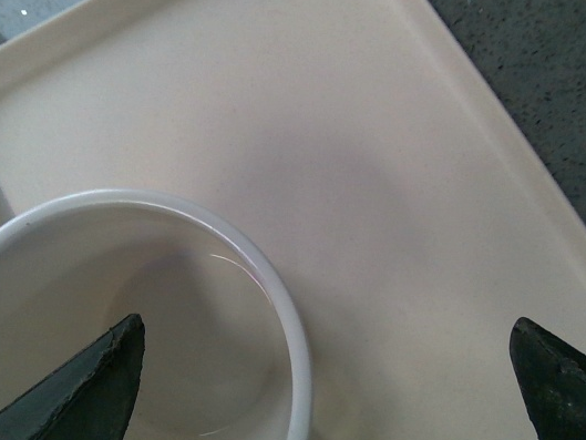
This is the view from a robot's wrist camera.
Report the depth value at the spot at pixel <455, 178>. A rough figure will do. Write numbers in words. Twenty-one centimetres.
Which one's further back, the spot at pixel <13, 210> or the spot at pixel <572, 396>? The spot at pixel <13, 210>.
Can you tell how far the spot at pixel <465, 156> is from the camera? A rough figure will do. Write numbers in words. Twenty-one centimetres.
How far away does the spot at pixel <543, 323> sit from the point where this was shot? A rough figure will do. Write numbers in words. Twenty centimetres.
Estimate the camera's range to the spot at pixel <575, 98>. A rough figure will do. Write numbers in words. Twenty-two centimetres.
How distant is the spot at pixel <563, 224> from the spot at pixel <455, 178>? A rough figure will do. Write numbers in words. Five centimetres.
